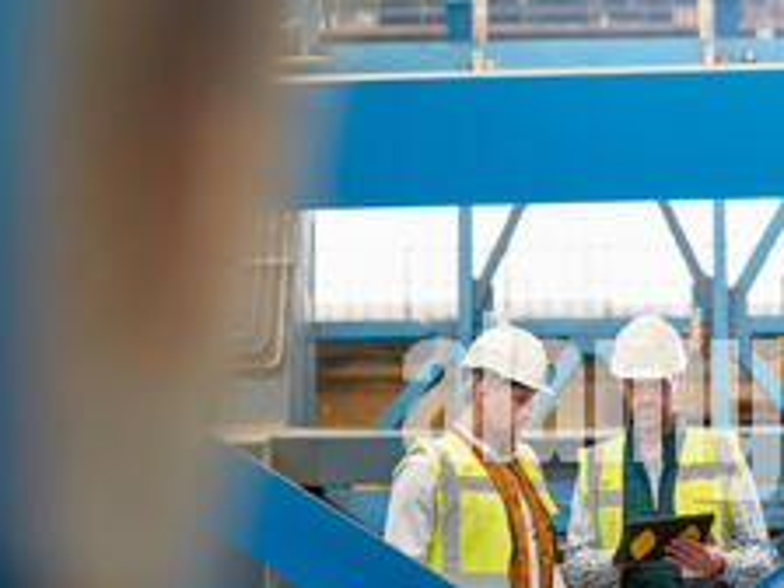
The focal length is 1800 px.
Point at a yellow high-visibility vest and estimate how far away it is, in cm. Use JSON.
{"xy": [474, 512], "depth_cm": 453.3}
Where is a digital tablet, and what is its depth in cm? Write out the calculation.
Pixel: (659, 537)
Edges: (614, 551), (715, 516)
Apparent span = sqrt((715 - 614)**2 + (551 - 516)**2) = 107 px
Physical span ~ 25.3 cm
Distance from the camera = focal length * physical span / apparent span = 1800 * 25.3 / 107 = 425.6 cm
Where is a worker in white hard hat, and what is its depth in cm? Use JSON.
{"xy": [659, 491], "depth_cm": 459.5}
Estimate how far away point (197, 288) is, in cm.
250.5
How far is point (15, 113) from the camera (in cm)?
242.2
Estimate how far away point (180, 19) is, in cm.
246.0
